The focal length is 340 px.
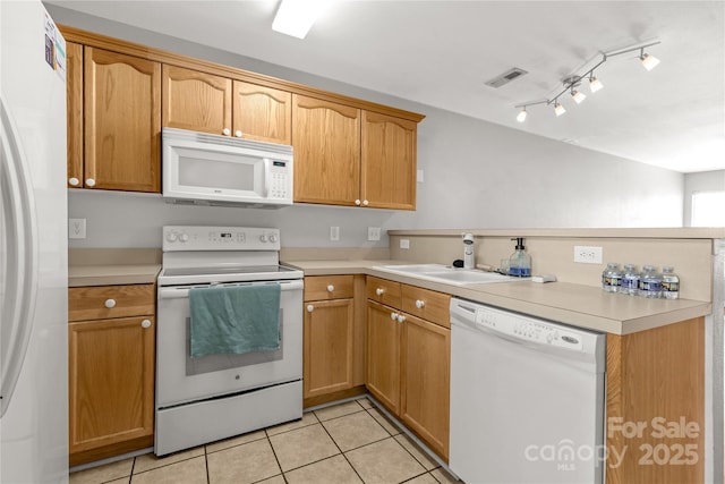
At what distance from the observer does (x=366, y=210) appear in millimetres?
2855

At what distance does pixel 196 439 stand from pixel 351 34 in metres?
2.52

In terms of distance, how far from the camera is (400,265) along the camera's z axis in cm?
235

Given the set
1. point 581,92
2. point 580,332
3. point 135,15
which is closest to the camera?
point 580,332

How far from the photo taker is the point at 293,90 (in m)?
2.25

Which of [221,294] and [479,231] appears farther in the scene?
[479,231]

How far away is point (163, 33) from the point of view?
221 cm

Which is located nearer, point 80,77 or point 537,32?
point 80,77

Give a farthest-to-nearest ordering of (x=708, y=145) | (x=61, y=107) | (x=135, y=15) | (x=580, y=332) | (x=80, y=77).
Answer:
(x=708, y=145), (x=135, y=15), (x=80, y=77), (x=61, y=107), (x=580, y=332)

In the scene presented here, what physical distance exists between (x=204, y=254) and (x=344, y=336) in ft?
3.50

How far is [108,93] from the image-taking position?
69.3 inches

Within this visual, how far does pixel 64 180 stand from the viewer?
3.78 ft

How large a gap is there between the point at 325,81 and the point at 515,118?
7.10ft

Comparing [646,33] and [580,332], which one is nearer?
[580,332]

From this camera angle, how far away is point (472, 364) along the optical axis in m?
1.34

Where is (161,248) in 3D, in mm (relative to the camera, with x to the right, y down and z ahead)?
(-1285, 43, 2145)

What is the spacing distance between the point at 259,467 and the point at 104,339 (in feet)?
3.06

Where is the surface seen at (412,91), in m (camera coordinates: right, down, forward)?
(0.46, -1.36, 3.04)

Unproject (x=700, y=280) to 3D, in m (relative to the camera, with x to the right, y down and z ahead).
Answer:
(1.15, 0.13, 1.14)

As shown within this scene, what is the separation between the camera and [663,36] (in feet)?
7.16

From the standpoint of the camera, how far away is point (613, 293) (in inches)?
51.3

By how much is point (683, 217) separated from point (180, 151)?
867cm

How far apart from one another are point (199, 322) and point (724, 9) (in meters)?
3.36
